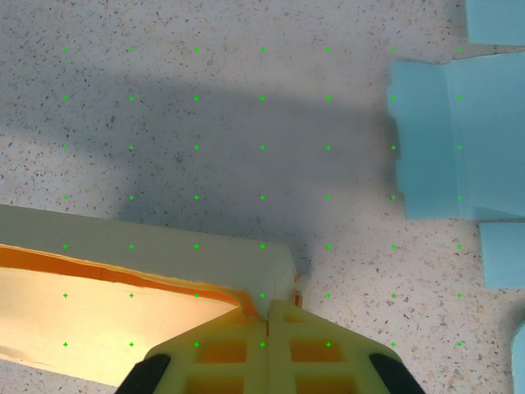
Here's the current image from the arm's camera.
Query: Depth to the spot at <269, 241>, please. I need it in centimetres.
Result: 21.3
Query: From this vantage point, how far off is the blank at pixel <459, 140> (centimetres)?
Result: 19.3
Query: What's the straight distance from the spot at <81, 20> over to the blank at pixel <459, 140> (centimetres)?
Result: 29.3
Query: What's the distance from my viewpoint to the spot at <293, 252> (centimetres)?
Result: 21.0
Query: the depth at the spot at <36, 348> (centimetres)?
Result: 12.0
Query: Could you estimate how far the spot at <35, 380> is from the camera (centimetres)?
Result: 24.0
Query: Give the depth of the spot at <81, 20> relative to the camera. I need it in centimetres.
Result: 25.5
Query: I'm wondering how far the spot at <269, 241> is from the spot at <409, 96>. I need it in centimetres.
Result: 12.3
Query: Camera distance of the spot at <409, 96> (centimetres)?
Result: 19.0
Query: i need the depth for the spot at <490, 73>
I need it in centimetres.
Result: 19.3
